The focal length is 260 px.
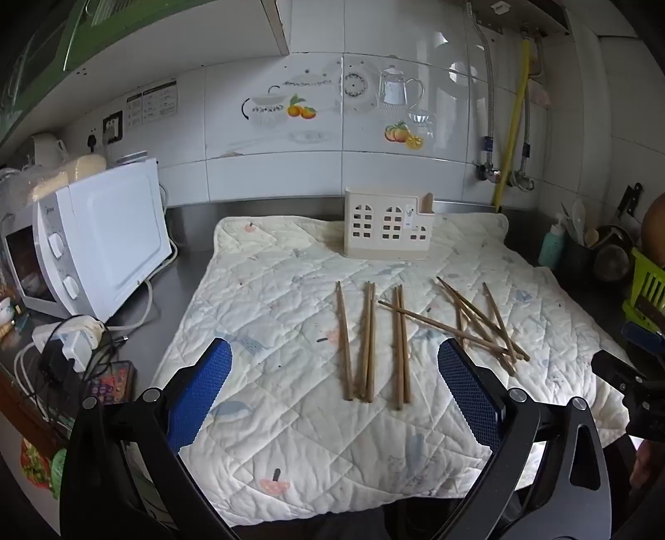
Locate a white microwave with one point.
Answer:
(104, 245)

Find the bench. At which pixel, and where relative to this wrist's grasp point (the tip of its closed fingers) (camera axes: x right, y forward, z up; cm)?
(190, 232), offset (-37.5, 45.8, 12.8)

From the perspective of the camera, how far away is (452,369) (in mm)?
92

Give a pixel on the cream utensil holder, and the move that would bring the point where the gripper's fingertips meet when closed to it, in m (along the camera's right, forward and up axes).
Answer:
(387, 228), offset (0.106, 0.384, 0.116)

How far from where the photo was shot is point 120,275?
13.77 inches

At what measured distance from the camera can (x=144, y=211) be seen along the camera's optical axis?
1.365 ft

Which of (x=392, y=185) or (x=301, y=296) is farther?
(x=392, y=185)

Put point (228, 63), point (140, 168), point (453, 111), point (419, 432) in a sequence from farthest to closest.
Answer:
point (453, 111) → point (228, 63) → point (140, 168) → point (419, 432)

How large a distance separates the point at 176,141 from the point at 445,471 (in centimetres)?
77.5

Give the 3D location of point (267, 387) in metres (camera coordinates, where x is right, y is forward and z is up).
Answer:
(-0.075, 0.254, -0.131)

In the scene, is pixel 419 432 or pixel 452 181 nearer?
pixel 419 432

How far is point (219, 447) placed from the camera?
18.2 cm

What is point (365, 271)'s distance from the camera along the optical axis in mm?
496

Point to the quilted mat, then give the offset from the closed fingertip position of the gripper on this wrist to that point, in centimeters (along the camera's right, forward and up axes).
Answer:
[290, 416], offset (-4.5, 9.3, -11.3)

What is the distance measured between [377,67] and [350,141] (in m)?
0.203

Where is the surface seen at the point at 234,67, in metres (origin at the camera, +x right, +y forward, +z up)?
(-0.233, 0.422, 0.463)

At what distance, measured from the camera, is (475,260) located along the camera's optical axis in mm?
551

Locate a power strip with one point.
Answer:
(70, 336)

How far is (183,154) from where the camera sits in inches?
19.93

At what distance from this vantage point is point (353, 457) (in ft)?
0.611

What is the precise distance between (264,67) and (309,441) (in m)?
0.675

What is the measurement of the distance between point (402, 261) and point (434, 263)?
0.232 ft
